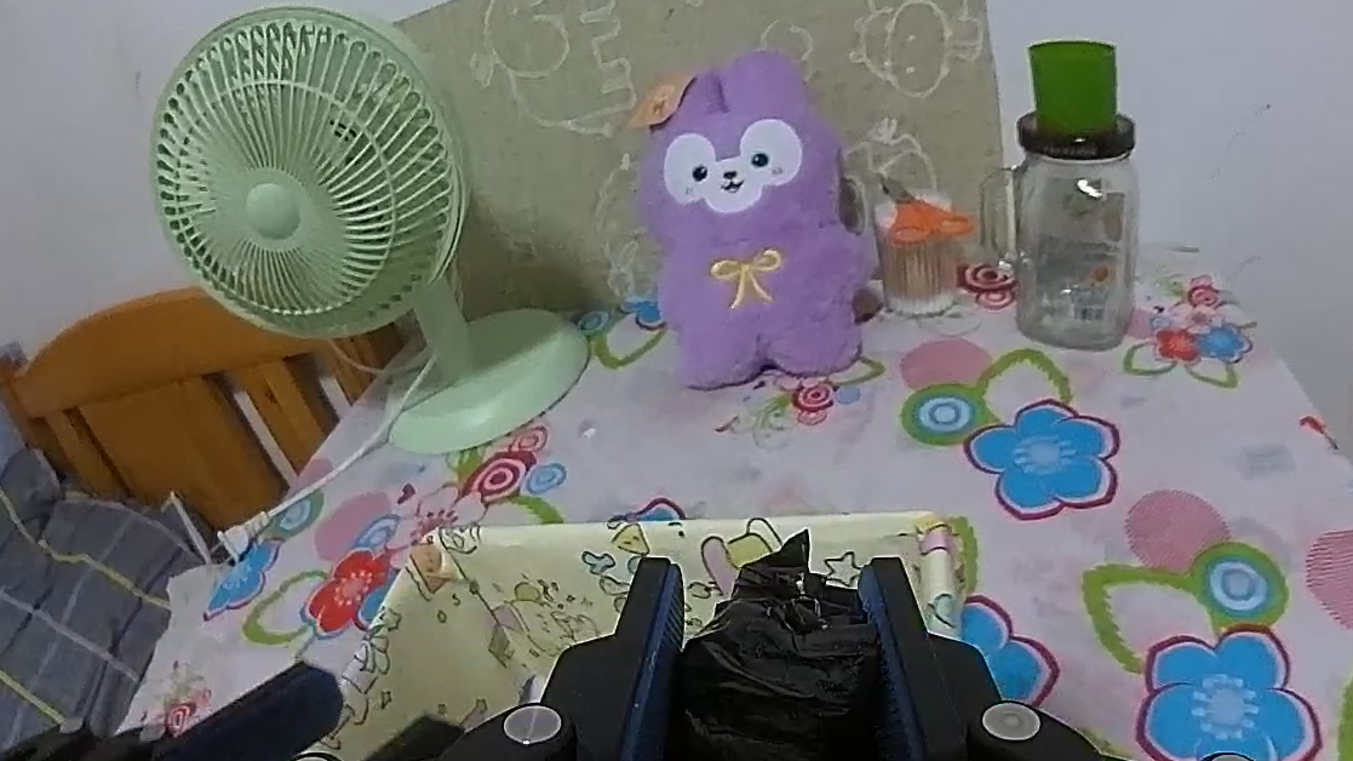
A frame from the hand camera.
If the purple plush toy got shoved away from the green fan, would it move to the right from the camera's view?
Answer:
Yes.
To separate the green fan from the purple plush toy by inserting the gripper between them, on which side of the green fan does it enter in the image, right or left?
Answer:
Right.
